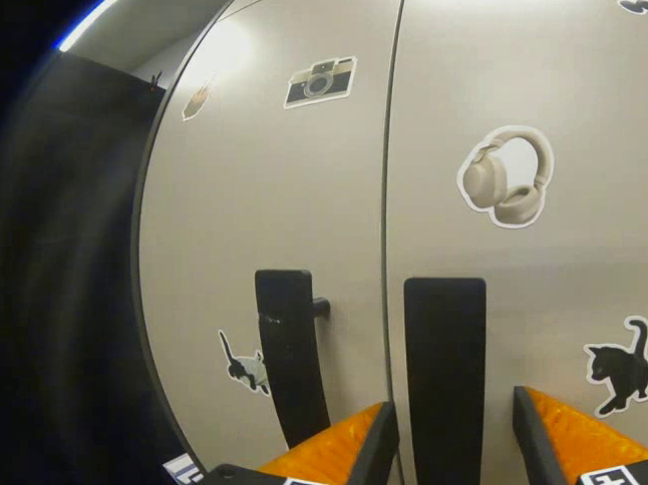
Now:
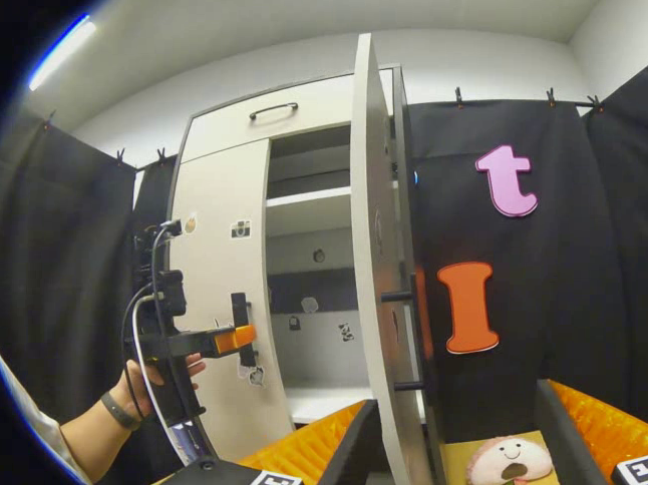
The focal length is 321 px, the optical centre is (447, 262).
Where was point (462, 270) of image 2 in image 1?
out of view
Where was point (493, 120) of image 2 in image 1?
out of view
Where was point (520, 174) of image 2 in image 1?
out of view
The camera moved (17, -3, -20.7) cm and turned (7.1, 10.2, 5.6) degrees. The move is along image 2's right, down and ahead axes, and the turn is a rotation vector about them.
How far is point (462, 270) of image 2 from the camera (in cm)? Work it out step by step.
Same point in image 1: out of view, so can't triangulate
Estimated depth ≈ 68.8 cm
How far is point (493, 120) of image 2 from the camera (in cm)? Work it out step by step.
Same point in image 1: out of view, so can't triangulate
Estimated depth ≈ 76.4 cm
